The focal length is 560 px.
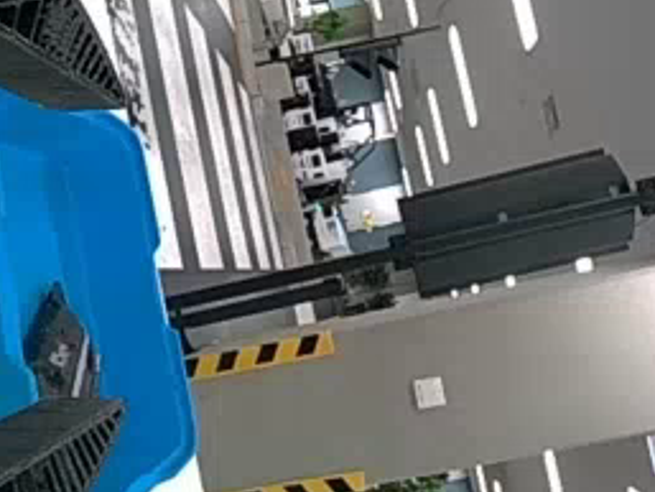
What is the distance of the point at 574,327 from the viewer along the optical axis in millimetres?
2419

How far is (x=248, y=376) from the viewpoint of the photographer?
2.524 meters

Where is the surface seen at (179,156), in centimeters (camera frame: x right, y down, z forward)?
(-91.5, -55.3, 342.3)

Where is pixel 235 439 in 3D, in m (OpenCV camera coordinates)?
(-0.418, 0.885, 2.512)

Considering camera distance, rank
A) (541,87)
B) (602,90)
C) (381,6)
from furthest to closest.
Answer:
(381,6) → (541,87) → (602,90)

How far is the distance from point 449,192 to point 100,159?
1.463 meters

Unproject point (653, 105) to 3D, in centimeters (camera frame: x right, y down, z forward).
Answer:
(178.8, -77.0, 303.5)

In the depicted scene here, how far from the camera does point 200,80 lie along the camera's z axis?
4.394 m

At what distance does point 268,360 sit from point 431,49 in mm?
6255

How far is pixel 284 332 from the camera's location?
274.4 centimetres

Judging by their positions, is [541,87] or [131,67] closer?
[131,67]

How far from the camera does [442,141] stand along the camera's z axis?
318.26 inches

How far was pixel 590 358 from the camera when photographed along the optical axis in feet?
7.901

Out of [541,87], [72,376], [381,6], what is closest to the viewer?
[72,376]

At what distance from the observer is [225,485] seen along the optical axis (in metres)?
2.505

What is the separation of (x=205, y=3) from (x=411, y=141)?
153.99 inches

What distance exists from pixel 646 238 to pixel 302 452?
2453 millimetres

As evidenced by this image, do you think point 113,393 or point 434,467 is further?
point 434,467

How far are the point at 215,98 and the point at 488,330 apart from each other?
3.379 m

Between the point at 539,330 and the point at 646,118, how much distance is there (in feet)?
5.142

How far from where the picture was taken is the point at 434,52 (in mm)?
7573

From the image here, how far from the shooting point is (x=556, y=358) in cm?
242.0

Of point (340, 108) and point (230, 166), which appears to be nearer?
point (230, 166)
